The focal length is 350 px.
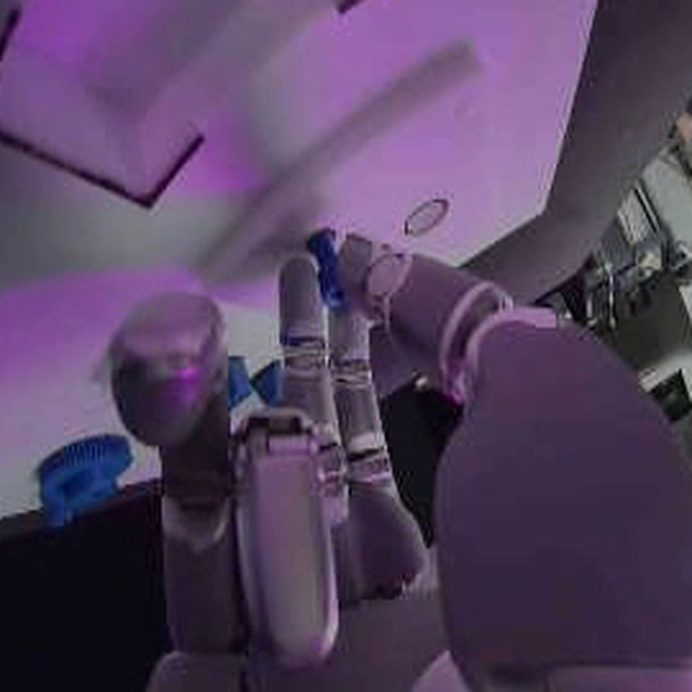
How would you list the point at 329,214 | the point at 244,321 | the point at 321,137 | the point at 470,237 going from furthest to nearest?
the point at 470,237 → the point at 244,321 → the point at 329,214 → the point at 321,137

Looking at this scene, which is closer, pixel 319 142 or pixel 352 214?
pixel 319 142

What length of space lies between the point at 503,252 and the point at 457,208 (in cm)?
12.9

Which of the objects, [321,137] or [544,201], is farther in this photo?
[544,201]

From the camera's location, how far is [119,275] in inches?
4.04

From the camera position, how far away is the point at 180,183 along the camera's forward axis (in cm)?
8.9

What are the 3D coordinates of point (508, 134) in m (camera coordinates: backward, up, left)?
(-0.131, 0.077, -0.067)

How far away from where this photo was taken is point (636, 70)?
112mm

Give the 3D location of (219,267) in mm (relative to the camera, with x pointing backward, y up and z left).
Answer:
(-125, 23, 47)

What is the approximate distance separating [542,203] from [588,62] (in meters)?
0.11

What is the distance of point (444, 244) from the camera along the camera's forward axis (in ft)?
0.65

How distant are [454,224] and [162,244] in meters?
0.14

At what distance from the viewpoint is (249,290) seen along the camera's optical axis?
145 mm

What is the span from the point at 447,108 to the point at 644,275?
5.334ft

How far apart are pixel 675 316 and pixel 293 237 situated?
1.64m

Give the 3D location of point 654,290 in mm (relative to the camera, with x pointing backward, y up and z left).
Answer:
(-1076, 233, -1292)

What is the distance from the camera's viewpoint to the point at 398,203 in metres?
0.14

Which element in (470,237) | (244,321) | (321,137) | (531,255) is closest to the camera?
(321,137)

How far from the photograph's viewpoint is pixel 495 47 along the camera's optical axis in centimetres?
8.9

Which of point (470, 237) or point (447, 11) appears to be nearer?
point (447, 11)

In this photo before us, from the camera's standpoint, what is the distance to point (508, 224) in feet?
0.71

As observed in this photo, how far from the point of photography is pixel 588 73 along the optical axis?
0.11 metres

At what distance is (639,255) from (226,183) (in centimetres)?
159.3
